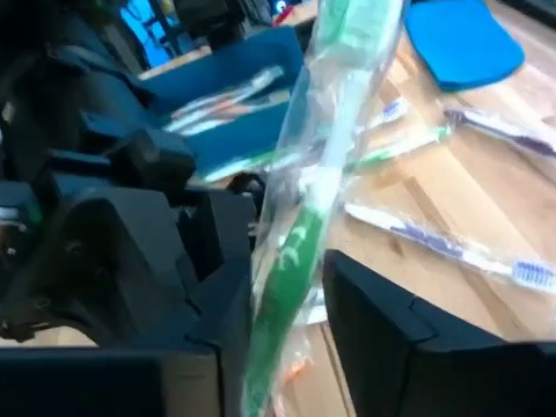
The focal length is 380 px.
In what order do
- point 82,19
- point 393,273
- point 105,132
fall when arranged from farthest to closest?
1. point 393,273
2. point 82,19
3. point 105,132

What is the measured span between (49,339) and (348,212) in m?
0.338

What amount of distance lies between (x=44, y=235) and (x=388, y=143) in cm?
37.4

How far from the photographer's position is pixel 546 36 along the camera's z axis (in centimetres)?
44.4

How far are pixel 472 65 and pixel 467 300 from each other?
11.47 inches

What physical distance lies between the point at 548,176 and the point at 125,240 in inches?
14.21

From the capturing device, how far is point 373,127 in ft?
1.430

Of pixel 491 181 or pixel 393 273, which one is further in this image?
pixel 491 181

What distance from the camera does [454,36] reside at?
48.4 cm

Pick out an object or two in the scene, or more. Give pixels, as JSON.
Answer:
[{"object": "clear wrapper", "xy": [322, 174]}]

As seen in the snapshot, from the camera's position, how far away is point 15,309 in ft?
0.350

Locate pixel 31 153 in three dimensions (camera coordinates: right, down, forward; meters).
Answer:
(-0.084, -0.019, 0.124)

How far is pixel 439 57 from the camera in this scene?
46.7cm

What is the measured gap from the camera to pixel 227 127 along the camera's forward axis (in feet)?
1.379

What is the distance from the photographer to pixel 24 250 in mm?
103

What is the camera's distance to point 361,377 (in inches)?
3.17

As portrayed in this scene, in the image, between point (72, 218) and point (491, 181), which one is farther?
point (491, 181)

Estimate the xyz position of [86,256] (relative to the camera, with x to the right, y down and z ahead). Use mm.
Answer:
(-55, 14, 106)
